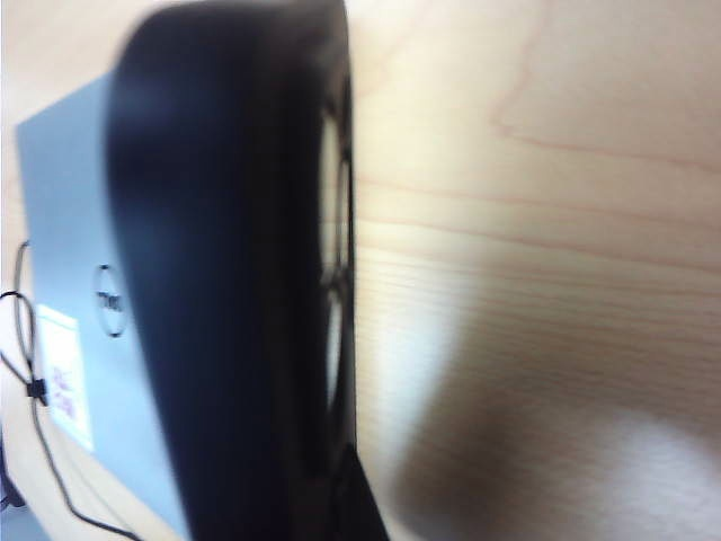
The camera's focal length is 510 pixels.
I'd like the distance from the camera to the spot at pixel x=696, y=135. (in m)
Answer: 0.101 m
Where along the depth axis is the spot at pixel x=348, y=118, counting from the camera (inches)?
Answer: 6.4 in
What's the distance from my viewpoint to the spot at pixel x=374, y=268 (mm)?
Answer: 167 mm
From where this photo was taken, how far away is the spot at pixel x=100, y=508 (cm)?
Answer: 42.3 cm
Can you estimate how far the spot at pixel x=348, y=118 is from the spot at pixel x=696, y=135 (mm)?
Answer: 97 mm
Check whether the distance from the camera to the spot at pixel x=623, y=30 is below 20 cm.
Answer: yes
